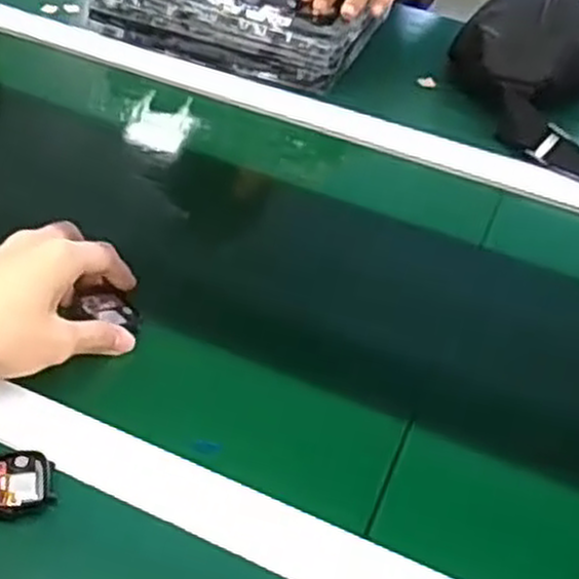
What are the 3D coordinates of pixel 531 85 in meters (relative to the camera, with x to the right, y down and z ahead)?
(0.213, -0.180, 0.790)

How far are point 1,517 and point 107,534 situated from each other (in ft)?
0.188

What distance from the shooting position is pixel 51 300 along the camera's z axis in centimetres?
46.8

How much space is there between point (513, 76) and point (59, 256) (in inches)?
19.83

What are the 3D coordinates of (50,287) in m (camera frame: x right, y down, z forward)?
(-0.138, -0.001, 0.465)

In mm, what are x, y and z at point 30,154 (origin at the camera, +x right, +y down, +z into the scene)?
(-468, -242, 1461)

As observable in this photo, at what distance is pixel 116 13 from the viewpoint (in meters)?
0.857

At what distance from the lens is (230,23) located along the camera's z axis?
81.2 centimetres

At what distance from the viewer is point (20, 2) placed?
942mm

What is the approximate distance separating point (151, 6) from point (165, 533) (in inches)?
23.39

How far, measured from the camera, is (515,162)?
78.3 centimetres

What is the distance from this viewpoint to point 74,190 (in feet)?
4.841

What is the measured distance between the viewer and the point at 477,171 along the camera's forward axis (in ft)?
2.563

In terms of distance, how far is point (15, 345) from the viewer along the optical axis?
444 mm

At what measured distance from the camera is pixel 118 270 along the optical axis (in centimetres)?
53.8
